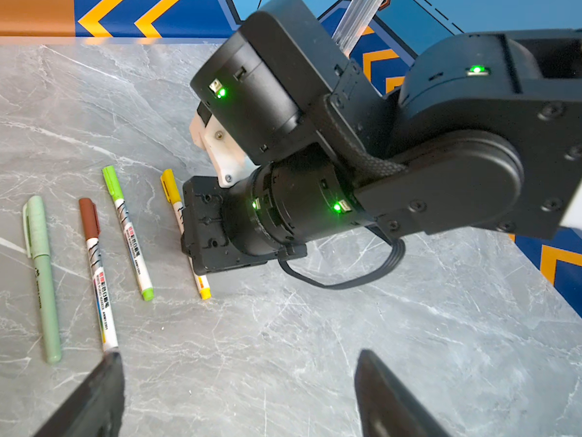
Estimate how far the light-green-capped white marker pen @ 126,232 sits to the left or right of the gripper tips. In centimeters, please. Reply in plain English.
Measured sideways from the fingers, the position of the light-green-capped white marker pen @ 126,232 is 11 centimeters left.
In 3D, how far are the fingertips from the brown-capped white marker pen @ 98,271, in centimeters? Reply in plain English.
From the end effector fingertips to the brown-capped white marker pen @ 98,271 it is 23 centimeters.
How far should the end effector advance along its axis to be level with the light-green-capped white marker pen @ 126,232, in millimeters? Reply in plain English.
Looking down the gripper's axis, the fingertips are behind the light-green-capped white marker pen @ 126,232 by 197 millimeters.
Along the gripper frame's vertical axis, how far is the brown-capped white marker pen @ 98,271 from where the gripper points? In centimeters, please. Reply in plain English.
The up/down move of the end effector in its own frame that lines it up with the brown-capped white marker pen @ 98,271 is 10 centimeters down.
